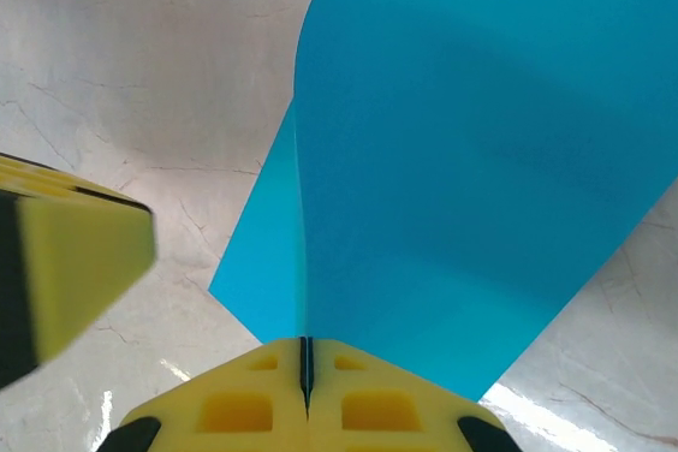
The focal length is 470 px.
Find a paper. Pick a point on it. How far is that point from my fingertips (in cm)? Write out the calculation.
Where the fingertips would meet: pixel (308, 366), depth ≈ 9.3 cm
Paper: pixel (464, 137), depth ≈ 12.3 cm
Ahead = object depth - fingertip depth = 12.3 - 9.3 = 3.0 cm
Right of the fingertips ≈ 4.1 cm
Down from the fingertips ≈ -4.8 cm
Distance = √(ahead² + right² + down²) = √(3.0² + 4.1² + (-4.8)²) = 7.0 cm
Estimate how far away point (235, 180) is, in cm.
17.0
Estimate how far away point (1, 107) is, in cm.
25.5
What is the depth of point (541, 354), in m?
0.12
